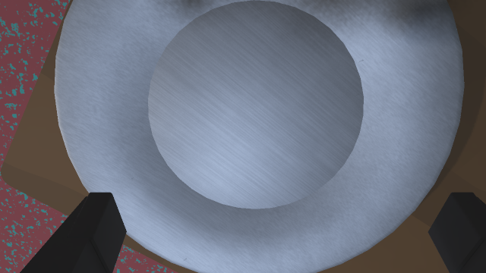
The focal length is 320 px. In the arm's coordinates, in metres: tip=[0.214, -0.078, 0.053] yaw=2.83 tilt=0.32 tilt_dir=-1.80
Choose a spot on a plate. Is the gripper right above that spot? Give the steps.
Plate: at (260, 122)
Where the gripper would land: (265, 108)
Error right in the picture: about -0.003 m
Error up in the picture: about -0.009 m
Picture right, in the arm's axes = (cos(yaw), sin(yaw)) = (cos(2.83), sin(2.83)) = (-0.952, 0.307)
Picture up, in the arm's axes = (-sin(yaw), cos(yaw)) = (-0.307, -0.952)
Move = error right * picture right + error up * picture up = -0.003 * (-0.952, 0.307) + (-0.009) * (-0.307, -0.952) = (0.006, 0.008) m
New position = tip + move = (0.214, -0.078) + (0.006, 0.008) = (0.220, -0.070) m
Distance to move = sqrt(0.006^2 + 0.008^2) = 0.010 m
Lined up (within 0.02 m)? 0.010 < 0.02, so yes
